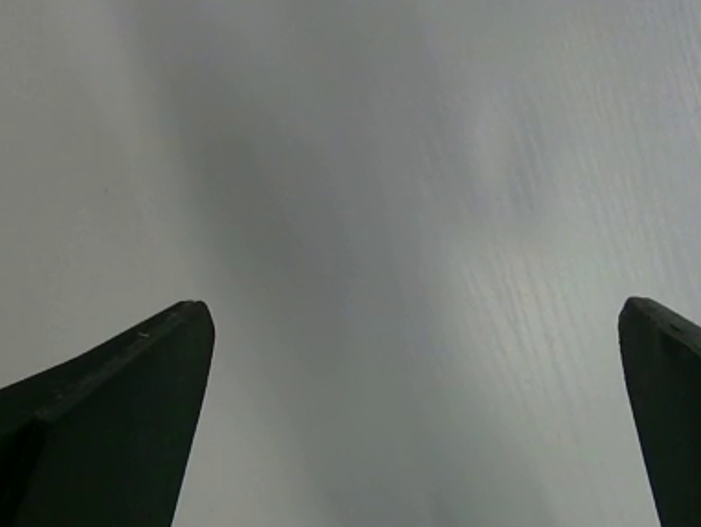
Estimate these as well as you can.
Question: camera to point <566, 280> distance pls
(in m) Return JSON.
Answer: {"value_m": 0.289}

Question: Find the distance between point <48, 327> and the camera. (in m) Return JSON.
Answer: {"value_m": 0.320}

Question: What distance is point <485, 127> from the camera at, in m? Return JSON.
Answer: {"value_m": 0.279}

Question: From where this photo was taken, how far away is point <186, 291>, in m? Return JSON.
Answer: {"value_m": 0.309}

